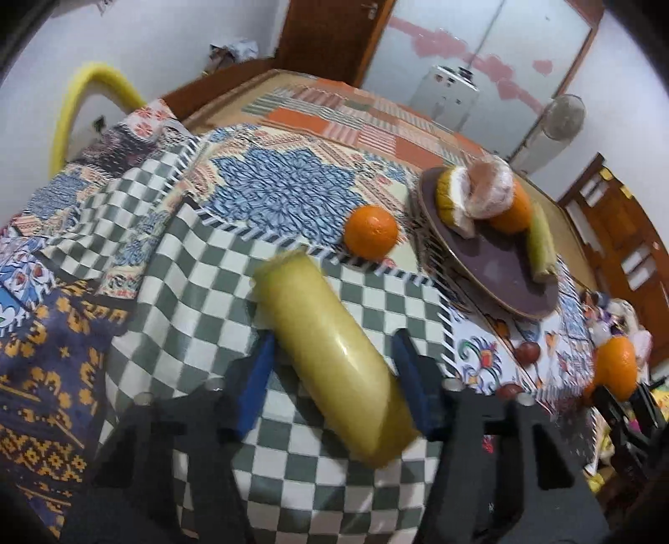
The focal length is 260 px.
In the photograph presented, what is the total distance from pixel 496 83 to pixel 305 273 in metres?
2.264

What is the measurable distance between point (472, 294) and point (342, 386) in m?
0.145

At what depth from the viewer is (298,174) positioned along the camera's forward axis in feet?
0.710

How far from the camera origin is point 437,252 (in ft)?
0.674

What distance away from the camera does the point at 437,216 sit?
212 millimetres

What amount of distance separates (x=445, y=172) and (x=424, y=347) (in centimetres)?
17.8

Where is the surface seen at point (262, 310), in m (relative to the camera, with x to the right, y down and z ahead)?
(-0.040, 0.022, 0.136)

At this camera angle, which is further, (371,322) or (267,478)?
(371,322)

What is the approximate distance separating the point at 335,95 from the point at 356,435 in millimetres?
1100

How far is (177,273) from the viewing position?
12.1cm

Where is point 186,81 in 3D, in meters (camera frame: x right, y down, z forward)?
(-0.913, -1.157, 1.057)

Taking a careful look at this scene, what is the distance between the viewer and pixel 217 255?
0.147 metres

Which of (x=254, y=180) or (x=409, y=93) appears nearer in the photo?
(x=254, y=180)

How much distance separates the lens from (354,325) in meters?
0.113

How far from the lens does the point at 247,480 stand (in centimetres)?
8.3

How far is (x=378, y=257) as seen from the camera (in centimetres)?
16.9

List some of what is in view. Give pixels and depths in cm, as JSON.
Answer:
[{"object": "plate", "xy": [498, 268], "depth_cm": 20.8}, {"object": "small orange", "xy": [371, 230], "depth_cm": 15.8}]

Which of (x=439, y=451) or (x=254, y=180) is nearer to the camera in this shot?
(x=439, y=451)
